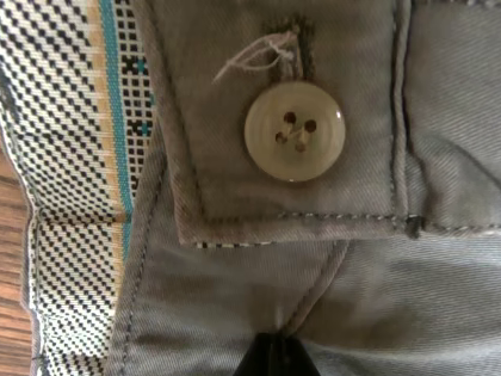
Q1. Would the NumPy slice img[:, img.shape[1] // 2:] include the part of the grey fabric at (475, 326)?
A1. yes

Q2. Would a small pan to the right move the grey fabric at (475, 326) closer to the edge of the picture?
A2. no

